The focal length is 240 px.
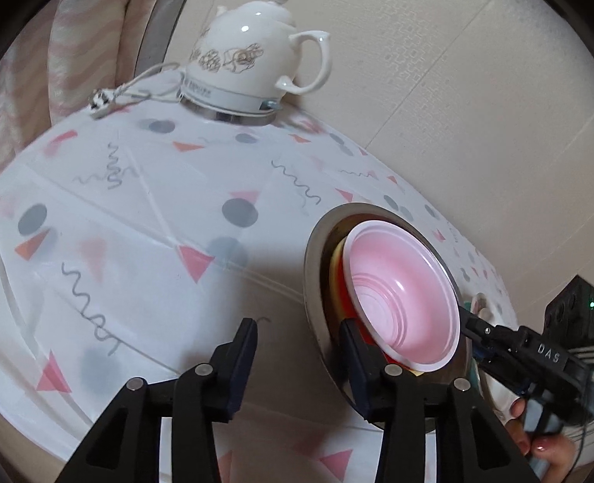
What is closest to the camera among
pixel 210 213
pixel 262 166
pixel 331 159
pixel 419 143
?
pixel 210 213

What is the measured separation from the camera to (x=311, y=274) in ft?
0.404

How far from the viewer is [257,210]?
0.651 ft

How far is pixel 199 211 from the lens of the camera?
0.170 meters

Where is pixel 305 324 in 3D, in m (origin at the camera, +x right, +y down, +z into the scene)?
(0.006, 0.057, 0.158)

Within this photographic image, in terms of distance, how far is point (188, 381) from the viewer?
63mm

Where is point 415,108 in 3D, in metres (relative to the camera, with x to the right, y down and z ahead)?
(0.216, -0.250, 0.349)

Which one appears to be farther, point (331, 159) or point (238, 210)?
point (331, 159)

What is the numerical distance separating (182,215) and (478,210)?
24.18 inches

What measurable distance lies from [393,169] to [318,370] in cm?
43.2

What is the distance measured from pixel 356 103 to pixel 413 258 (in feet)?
1.084

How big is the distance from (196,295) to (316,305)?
0.074 m

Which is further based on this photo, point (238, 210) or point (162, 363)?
point (238, 210)

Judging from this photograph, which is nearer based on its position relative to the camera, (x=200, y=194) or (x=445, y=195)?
(x=200, y=194)

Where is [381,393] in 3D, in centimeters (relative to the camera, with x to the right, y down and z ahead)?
(2.9, 5.1, 6.5)

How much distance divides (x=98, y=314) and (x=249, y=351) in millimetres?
94

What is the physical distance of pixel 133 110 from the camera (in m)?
0.204

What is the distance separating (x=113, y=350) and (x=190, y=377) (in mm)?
69

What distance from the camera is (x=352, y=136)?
421mm

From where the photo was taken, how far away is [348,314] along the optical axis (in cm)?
11.5

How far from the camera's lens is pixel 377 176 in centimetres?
37.3

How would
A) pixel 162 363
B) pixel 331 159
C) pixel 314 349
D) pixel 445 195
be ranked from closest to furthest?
pixel 162 363
pixel 314 349
pixel 331 159
pixel 445 195

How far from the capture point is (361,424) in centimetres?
12.7
